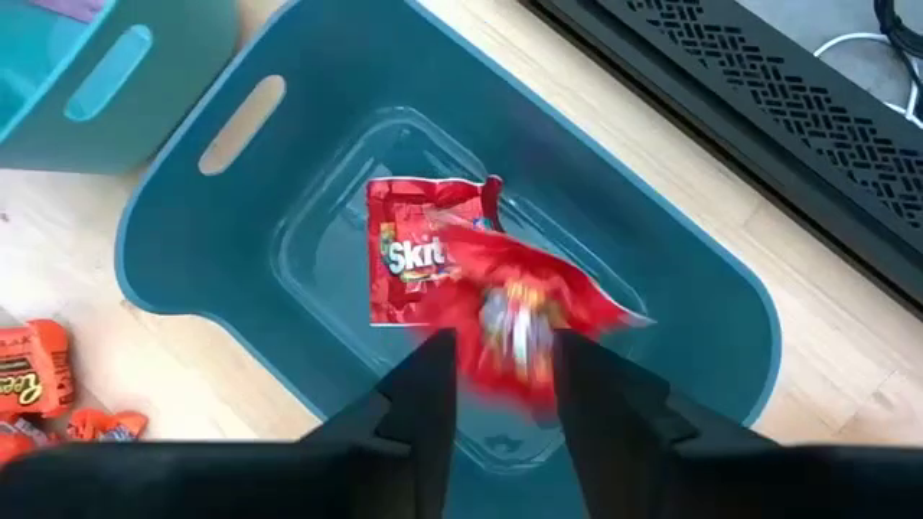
The lateral shift required before the jaws line up with the red packet at <408, 260> is 1.5 inches to the left.
Counting only the direction the gripper points, the red packet at <408, 260> is ahead of the jaw tips by 4.3 inches.
In the left-right direction, the orange packet at <36, 379> is displaced from the claw by 9.0 inches to the left.
Depth-wise, along the approach, the orange packet at <36, 379> lies in front of the fingers by 4.0 inches.
